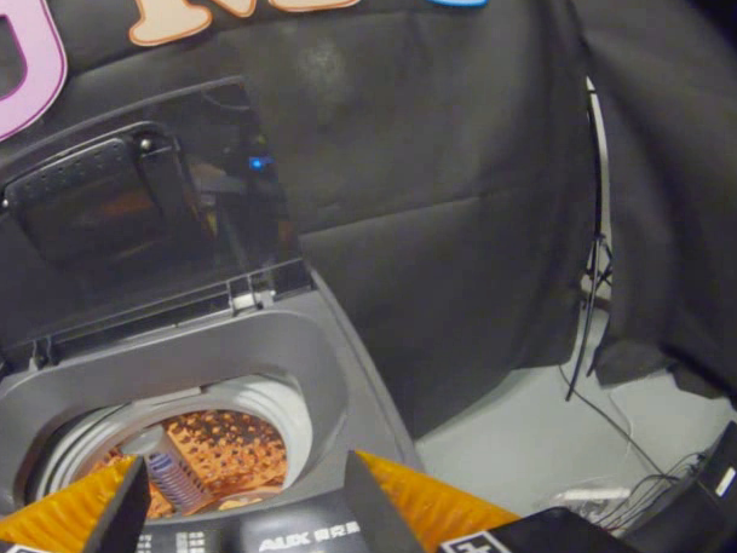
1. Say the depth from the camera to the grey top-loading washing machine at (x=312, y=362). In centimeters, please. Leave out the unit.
29
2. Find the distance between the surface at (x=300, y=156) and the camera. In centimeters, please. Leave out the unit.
53
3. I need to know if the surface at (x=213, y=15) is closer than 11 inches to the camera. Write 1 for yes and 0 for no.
0
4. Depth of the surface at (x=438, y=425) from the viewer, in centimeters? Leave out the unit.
89
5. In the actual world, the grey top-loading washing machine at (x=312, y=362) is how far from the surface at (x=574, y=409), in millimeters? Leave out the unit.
1178
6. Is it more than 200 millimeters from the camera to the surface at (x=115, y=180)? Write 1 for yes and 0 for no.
1
